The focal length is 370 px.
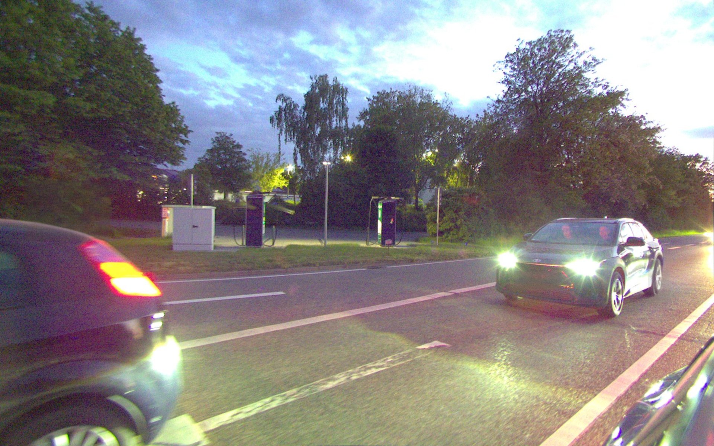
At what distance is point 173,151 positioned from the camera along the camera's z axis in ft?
68.4

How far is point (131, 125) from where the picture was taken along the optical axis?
19.0m

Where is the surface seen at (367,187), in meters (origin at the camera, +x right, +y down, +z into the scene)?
(1.54, -3.04, 36.63)

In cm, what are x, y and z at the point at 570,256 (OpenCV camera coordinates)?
(352, 58, 595)

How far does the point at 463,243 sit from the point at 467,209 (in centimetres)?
347

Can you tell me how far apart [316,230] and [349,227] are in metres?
4.11

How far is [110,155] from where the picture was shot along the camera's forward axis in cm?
1991

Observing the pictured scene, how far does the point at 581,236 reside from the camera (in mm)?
7813

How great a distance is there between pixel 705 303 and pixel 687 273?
5.43 m

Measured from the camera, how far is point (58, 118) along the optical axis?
18.9m

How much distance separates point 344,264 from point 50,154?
58.6 ft

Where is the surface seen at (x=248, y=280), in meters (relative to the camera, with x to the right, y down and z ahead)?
(-2.48, 1.42, 8.85)

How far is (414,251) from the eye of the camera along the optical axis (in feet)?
52.9

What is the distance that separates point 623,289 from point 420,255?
845cm

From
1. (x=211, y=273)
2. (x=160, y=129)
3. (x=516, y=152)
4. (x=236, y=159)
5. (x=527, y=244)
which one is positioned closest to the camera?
(x=527, y=244)

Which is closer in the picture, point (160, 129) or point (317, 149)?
point (160, 129)

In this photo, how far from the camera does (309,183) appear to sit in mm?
34142

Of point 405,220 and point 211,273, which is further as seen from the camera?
point 405,220

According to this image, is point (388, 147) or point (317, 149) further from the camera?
point (388, 147)

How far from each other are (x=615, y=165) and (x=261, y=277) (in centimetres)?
3682

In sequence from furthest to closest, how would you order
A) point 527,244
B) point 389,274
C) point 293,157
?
1. point 293,157
2. point 389,274
3. point 527,244

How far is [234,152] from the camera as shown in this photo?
4561cm

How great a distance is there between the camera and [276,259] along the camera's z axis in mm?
11520
